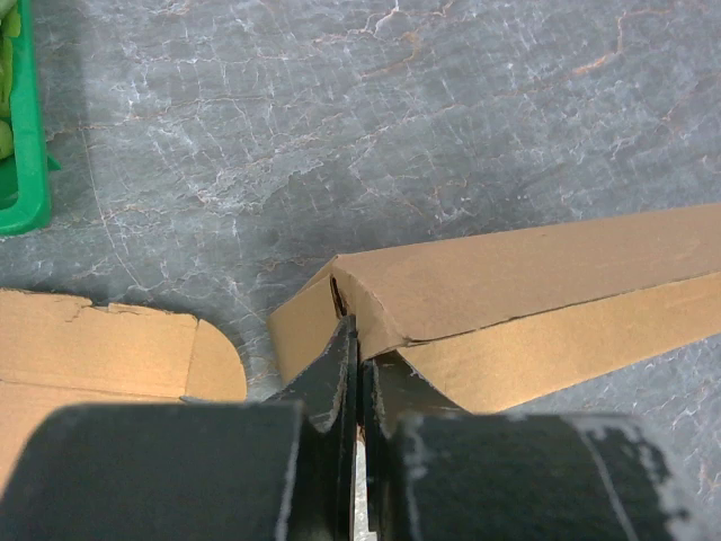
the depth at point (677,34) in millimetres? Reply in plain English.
It's about 519 millimeters away.

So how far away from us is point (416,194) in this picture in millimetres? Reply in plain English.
371 millimeters from the camera.

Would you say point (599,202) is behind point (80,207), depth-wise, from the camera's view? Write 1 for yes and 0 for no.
1

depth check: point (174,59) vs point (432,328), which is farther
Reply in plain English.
The farther one is point (174,59).

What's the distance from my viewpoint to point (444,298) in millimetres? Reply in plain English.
That's 128 millimeters.

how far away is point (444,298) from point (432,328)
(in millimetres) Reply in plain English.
It comes to 13 millimeters.

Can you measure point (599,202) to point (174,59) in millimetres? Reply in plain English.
That's roughly 402 millimeters.

